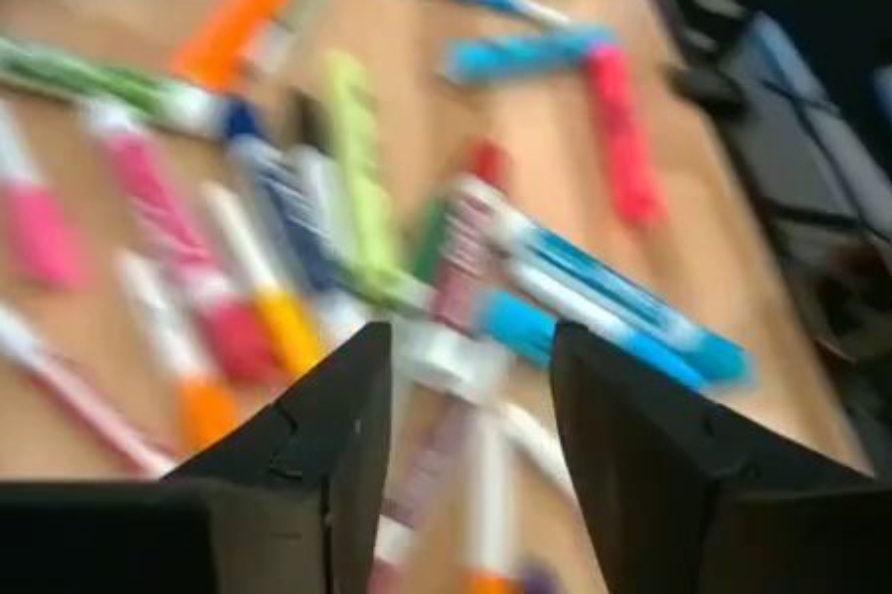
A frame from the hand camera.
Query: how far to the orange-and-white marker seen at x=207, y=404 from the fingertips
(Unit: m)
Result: 0.118 metres.
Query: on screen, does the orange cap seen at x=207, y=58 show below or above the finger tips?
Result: Above.
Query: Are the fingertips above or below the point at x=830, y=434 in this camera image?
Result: Above.
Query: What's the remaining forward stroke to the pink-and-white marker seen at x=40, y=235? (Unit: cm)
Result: 10.1 centimetres.
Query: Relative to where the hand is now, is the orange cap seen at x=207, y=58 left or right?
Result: Left.
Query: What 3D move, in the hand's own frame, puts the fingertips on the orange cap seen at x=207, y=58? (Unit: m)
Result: Left 0.099 metres, then up 0.036 metres, then forward 0.182 metres.
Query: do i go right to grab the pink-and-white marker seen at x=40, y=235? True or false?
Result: False.
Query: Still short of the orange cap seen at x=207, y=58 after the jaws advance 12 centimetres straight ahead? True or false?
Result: True.
